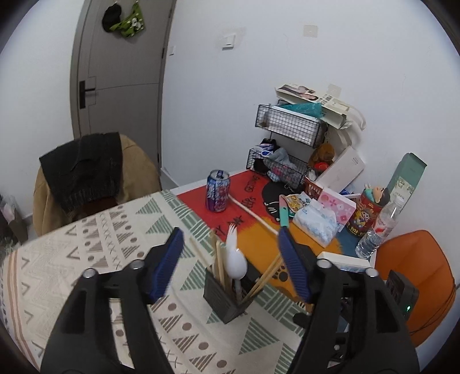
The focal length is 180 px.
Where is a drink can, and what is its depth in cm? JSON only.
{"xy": [218, 185], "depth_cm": 46.1}
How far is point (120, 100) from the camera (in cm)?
119.8
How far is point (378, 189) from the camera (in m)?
0.42
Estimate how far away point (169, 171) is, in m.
1.78
